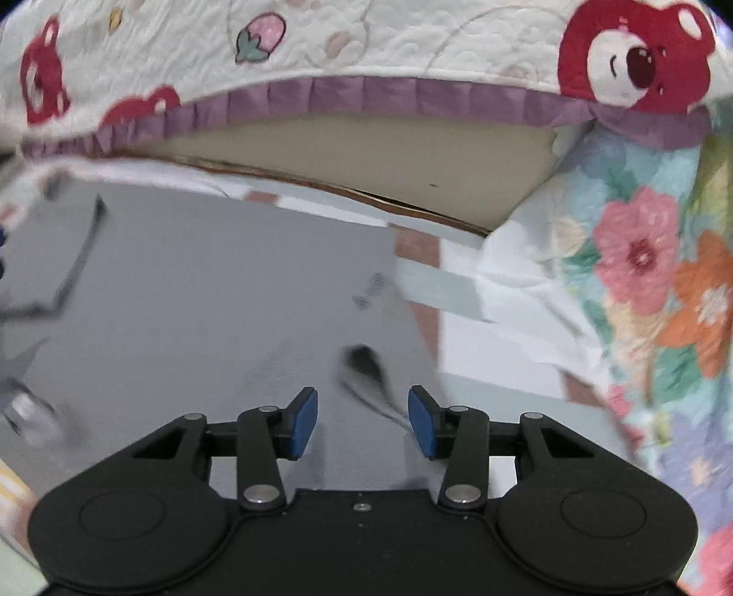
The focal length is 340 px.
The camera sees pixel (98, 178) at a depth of 37.4 cm.
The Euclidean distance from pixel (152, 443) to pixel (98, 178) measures 52.6 cm.
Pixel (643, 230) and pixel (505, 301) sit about 21.7 cm from each other.
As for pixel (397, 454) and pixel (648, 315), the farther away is pixel (648, 315).
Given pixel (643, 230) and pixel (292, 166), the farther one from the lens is pixel (292, 166).
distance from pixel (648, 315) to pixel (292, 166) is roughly 52.1 cm
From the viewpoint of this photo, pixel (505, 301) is 35.2 cm away.
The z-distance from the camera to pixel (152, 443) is 6.8 cm.
